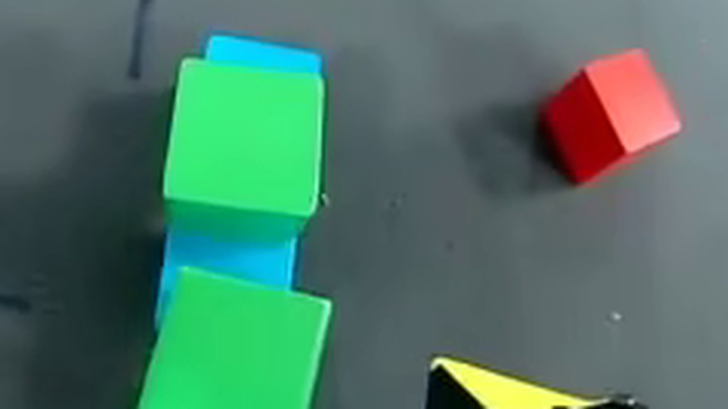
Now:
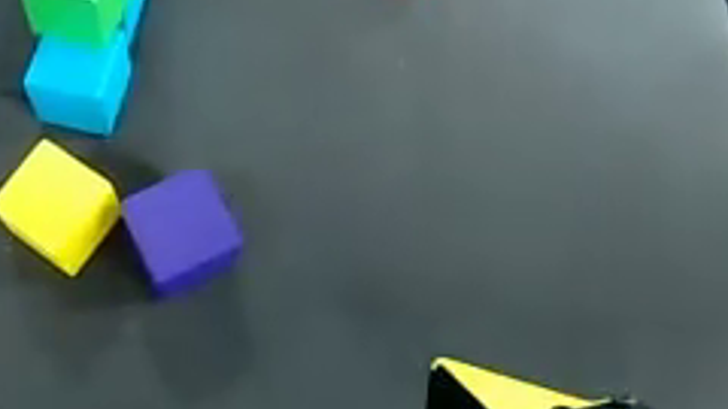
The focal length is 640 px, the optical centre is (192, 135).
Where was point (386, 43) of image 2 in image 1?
[597, 283]
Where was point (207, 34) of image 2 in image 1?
[378, 306]
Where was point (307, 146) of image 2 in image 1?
out of view
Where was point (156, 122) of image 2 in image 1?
out of view
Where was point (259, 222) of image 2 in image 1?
out of view
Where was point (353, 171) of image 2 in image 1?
out of view
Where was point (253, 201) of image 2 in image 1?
out of view
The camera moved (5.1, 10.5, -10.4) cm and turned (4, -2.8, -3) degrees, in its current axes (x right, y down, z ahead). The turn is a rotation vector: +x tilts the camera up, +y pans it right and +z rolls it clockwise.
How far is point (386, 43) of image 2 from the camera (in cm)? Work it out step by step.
Match in image 1: (597, 283)
Lens distortion: too large to triangulate
Depth ≈ 26.4 cm
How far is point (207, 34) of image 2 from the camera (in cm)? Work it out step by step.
Match in image 1: (378, 306)
Lens distortion: too large to triangulate
Depth ≈ 26.7 cm
